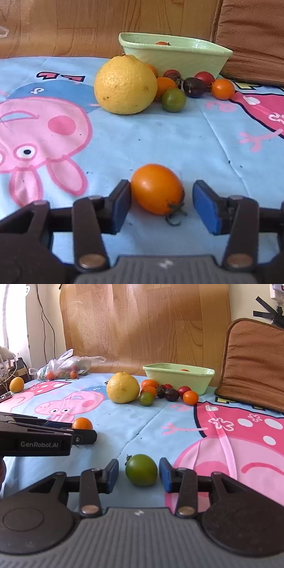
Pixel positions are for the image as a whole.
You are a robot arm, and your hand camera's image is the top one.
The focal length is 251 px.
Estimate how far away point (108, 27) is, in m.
0.475
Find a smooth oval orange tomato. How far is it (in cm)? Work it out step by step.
Location: (157, 188)
Edges: (132, 175), (183, 204)
Apparent size = √((183 - 132)² + (204 - 175)²) = 59 px
True size ≈ 3.5 cm
Distance = focal length · true size / apparent size = 251 · 3.5 / 59 = 14.9 cm
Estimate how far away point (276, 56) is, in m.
0.523
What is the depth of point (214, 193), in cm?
12.5
